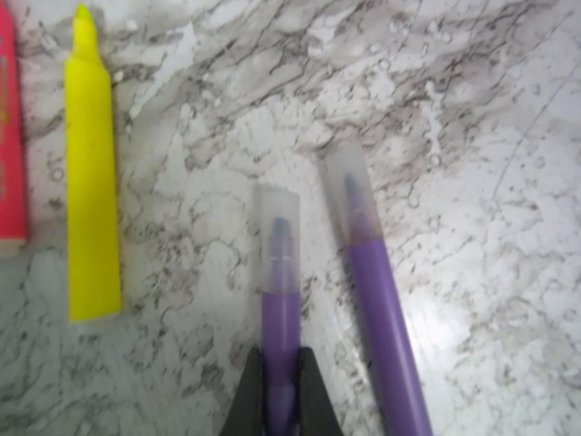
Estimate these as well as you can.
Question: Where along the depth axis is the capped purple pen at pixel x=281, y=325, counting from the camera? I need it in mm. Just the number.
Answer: 83

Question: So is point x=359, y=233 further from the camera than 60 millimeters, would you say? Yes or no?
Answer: yes

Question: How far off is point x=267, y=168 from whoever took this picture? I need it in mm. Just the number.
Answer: 105

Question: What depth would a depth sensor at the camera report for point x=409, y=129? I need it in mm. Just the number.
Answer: 113

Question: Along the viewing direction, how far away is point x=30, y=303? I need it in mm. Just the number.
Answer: 92

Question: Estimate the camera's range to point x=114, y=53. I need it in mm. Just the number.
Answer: 105

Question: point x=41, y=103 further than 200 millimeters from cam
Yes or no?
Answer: no

